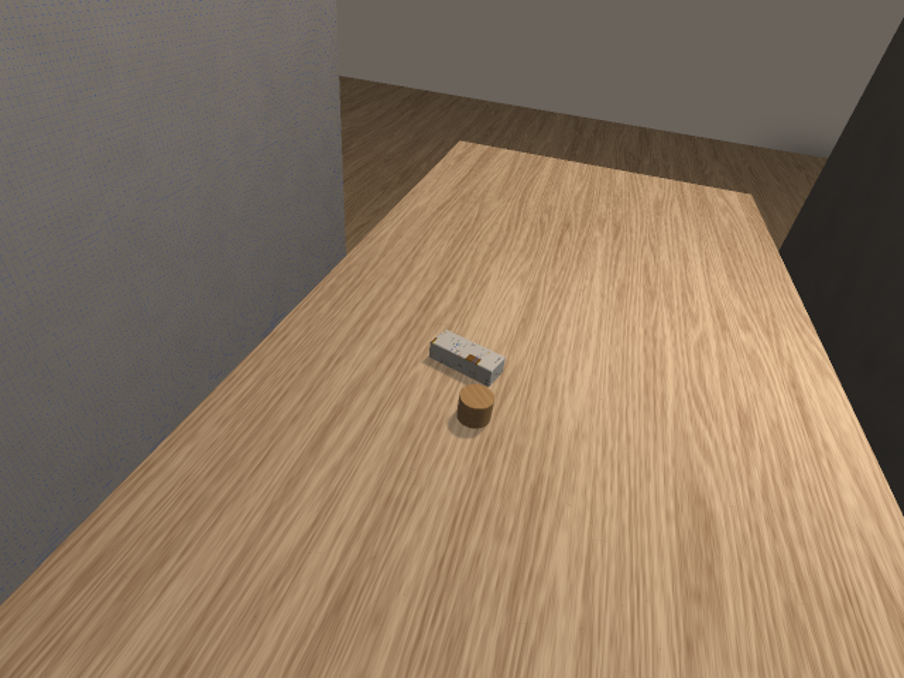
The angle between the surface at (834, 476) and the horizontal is 0 deg.
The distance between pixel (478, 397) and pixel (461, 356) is 6.5 cm.
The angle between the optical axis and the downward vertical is 52 deg.
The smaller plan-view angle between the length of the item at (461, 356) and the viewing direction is 61 deg.
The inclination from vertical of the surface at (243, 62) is 0 deg.
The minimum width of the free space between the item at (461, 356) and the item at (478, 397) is 2.8 cm.
